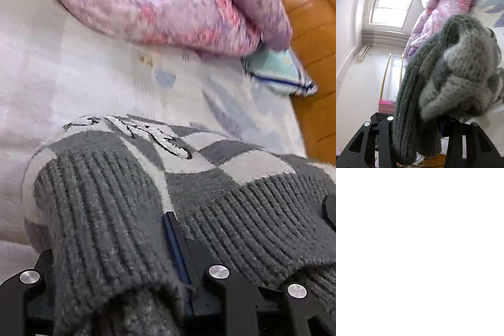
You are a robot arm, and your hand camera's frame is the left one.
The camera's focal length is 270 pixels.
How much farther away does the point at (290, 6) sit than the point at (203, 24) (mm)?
527
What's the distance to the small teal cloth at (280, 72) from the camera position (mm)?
1008
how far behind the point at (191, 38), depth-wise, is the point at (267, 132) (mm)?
199
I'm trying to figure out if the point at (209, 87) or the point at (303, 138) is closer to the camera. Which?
point at (209, 87)
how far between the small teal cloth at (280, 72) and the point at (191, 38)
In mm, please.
549
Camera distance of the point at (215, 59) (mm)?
778
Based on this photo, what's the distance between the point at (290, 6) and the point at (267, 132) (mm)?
915
